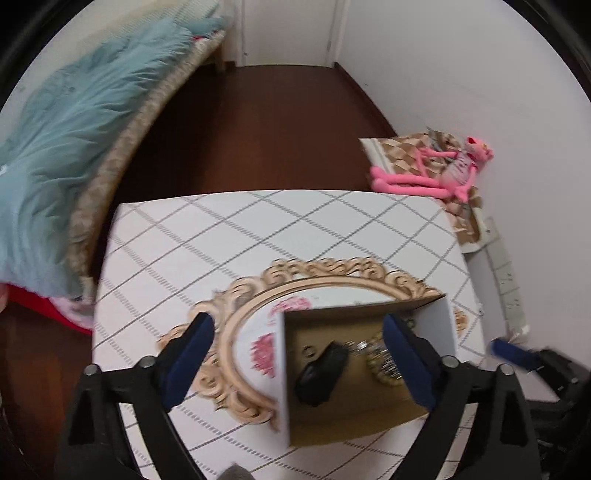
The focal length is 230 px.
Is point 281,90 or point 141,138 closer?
point 141,138

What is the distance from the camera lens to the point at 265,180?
937mm

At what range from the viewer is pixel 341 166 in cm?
102.3

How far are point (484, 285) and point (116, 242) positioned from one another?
1.024 metres

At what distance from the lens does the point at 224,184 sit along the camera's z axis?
35.74 inches

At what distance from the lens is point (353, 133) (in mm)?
1165

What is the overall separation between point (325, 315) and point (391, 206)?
0.718 ft

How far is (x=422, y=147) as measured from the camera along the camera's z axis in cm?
71.3

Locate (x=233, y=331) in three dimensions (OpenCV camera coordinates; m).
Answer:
(-0.072, 0.090, 0.238)

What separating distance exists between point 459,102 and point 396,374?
0.956 meters

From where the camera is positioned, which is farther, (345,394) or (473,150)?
(473,150)

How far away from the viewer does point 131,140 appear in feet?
1.395

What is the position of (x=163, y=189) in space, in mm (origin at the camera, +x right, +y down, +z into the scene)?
(-600, -275, 869)

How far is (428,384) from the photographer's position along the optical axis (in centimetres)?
6.3

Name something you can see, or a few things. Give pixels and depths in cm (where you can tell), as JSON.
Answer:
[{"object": "black band", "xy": [321, 373]}, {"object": "patterned table", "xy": [258, 229], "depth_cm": 29.7}, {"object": "small ring", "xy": [308, 350]}, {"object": "pink plush toy", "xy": [443, 173], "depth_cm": 65.8}, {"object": "blue duvet", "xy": [74, 129]}, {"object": "open cardboard box", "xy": [443, 332], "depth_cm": 19.8}]

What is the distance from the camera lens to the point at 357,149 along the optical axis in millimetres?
1098

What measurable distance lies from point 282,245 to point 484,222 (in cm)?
75.1

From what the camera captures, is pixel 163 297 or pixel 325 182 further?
pixel 325 182
